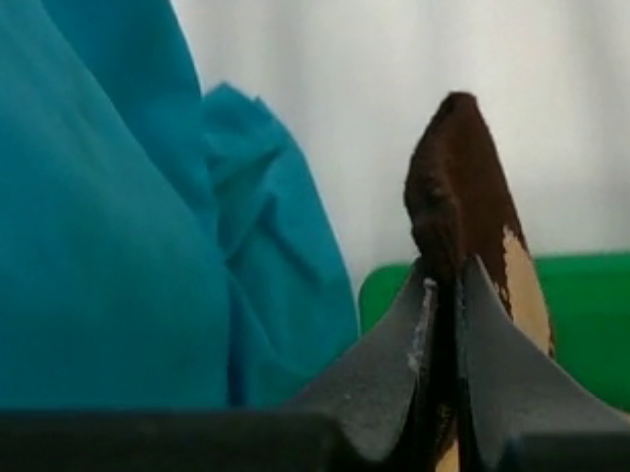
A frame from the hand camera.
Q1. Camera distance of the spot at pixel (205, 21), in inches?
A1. about 21.9 in

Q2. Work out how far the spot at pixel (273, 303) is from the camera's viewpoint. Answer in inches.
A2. about 18.7 in

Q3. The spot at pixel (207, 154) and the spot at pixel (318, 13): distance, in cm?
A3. about 13.7 cm

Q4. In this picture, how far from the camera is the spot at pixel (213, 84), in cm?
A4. about 53.8 cm

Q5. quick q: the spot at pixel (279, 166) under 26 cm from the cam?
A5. no

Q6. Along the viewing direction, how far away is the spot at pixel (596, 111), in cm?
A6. about 52.5 cm

